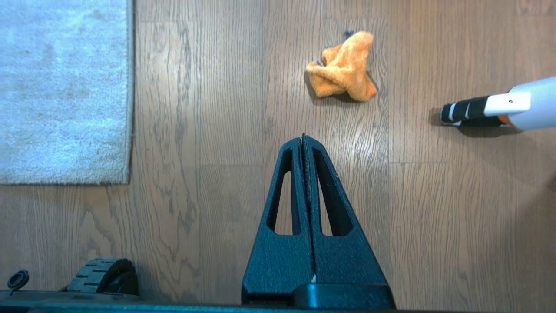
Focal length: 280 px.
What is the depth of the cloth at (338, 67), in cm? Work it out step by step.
True span ≈ 11.3 cm
Endpoints: (305, 70), (367, 66)
Apparent span = √((367 - 305)² + (70 - 66)²) = 62 px
Depth = focal length · true span / apparent span = 280 · 11.3 / 62 = 51.0 cm
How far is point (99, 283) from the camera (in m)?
0.447
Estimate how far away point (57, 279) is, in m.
0.568
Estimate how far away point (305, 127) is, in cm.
55.7
